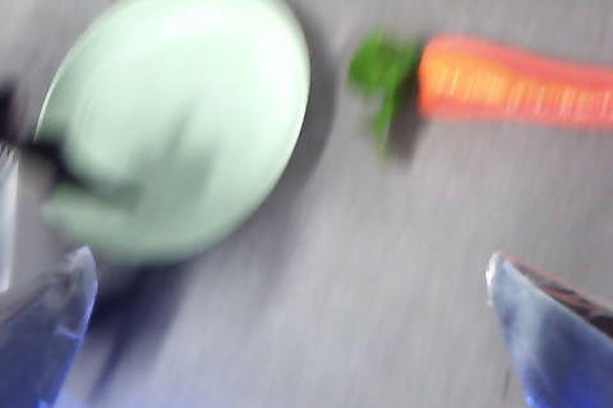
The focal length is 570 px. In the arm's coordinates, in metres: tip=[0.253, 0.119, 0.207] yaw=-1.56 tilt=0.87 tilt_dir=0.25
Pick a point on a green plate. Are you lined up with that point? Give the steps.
Green plate: at (174, 106)
Where the gripper would land, going straight down: (390, 371)
Offset right in the picture ≈ -0.143 m
Offset up in the picture ≈ 0.182 m
Picture right, in the arm's axes = (cos(yaw), sin(yaw)) = (cos(-1.56), sin(-1.56)) = (0.011, -1.000)
Picture up, in the arm's axes = (-sin(yaw), cos(yaw)) = (1.000, 0.011)
Move = offset right × picture right + offset up × picture up = -0.143 × (0.011, -1.000) + 0.182 × (1.000, 0.011) = (0.180, 0.145) m
Goal = tip + move = (0.253, 0.119) + (0.180, 0.145) = (0.433, 0.264) m
Length of the move = √(0.180² + 0.145²) = 0.231 m
Lined up (within 0.02 m)? 0.231 ≥ 0.02, so no
